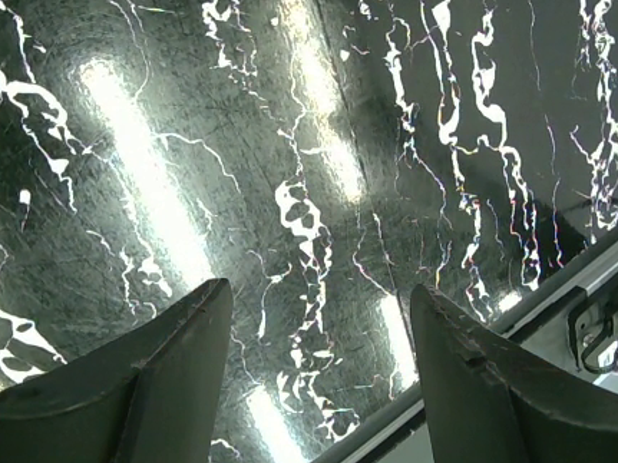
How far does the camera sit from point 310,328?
0.372 metres

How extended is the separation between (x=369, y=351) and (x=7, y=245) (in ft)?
0.804

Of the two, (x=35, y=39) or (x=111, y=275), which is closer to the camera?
(x=35, y=39)

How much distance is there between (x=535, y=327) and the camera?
1.634 feet

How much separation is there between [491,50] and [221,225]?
0.228 m

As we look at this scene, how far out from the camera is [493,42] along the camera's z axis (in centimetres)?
38.7

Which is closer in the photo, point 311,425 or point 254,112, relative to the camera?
point 254,112

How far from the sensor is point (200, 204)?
30.9 centimetres

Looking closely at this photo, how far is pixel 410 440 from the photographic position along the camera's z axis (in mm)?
453

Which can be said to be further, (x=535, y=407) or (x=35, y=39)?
(x=35, y=39)

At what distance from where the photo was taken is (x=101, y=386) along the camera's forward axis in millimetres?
77

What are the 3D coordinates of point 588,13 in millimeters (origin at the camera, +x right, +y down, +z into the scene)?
(222, -173, 430)

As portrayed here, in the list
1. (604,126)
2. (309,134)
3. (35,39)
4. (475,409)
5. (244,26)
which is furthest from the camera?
(604,126)

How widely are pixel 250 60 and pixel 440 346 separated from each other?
8.95 inches

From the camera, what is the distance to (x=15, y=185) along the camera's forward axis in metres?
0.260

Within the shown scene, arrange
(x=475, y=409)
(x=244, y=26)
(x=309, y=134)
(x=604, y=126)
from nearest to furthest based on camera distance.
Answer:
(x=475, y=409) < (x=244, y=26) < (x=309, y=134) < (x=604, y=126)

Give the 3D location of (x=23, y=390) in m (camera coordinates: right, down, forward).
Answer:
(-0.038, 0.021, 0.075)

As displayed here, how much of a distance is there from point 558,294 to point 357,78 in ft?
1.005

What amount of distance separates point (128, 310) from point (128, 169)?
0.251 ft

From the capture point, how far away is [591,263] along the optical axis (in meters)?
0.526

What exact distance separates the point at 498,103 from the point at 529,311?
19.8 cm

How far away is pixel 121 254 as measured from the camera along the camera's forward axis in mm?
294

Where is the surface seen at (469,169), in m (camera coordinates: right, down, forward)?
(0.119, -0.046, 0.408)
